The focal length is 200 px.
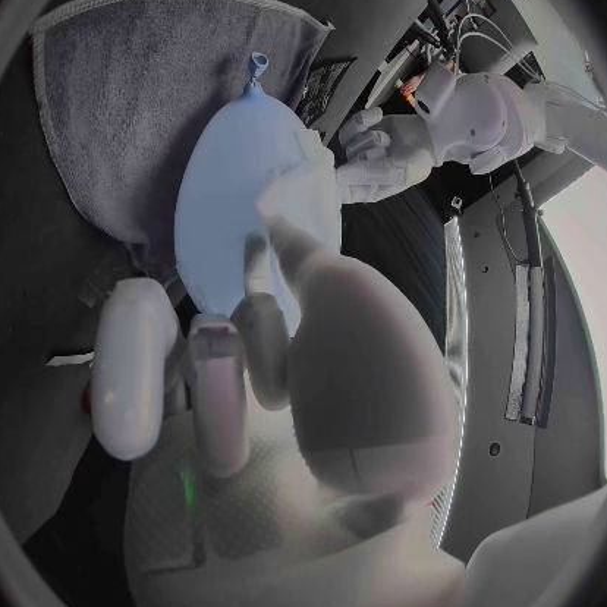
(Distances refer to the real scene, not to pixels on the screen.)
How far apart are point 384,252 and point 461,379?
1.02 metres

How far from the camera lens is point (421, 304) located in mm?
1424

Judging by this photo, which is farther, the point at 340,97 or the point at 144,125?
the point at 340,97

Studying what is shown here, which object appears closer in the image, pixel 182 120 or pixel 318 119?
pixel 182 120

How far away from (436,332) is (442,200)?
156.4 cm

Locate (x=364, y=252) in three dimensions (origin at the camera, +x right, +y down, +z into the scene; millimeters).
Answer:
(375, -247, 1168)

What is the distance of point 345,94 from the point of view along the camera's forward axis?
372 mm

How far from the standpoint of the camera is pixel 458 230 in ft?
6.56

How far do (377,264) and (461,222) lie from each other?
1879 mm

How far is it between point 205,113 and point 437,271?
217.2 centimetres

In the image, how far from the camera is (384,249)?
129.5 cm

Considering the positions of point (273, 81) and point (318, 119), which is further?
point (318, 119)

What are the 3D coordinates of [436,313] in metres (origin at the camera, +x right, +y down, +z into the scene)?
(1.184, 0.075, 1.543)

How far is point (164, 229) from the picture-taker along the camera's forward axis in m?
0.16

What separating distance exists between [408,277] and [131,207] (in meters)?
1.58

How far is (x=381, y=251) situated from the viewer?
4.175ft

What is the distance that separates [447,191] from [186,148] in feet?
9.52

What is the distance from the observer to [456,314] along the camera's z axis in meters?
1.56

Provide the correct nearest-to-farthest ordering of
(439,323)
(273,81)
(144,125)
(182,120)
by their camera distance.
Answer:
(144,125), (182,120), (273,81), (439,323)

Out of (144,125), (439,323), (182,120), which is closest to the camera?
(144,125)

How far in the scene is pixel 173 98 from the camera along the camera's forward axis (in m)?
0.09

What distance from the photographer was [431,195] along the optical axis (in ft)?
6.89

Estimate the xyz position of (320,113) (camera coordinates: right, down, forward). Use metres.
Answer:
(0.037, -0.302, 0.323)
